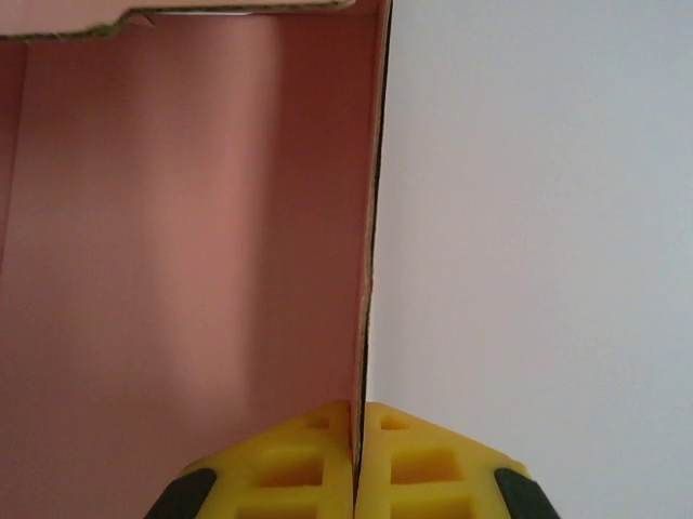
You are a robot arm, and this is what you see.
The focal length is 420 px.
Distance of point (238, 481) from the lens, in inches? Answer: approx. 2.4 inches
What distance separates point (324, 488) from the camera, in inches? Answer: approx. 2.3 inches
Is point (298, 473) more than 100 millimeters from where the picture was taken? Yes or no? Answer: no
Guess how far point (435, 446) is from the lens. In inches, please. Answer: approx. 2.8 inches
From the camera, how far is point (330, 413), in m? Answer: approx. 0.083 meters
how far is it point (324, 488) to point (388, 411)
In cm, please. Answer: approx. 2.7 centimeters
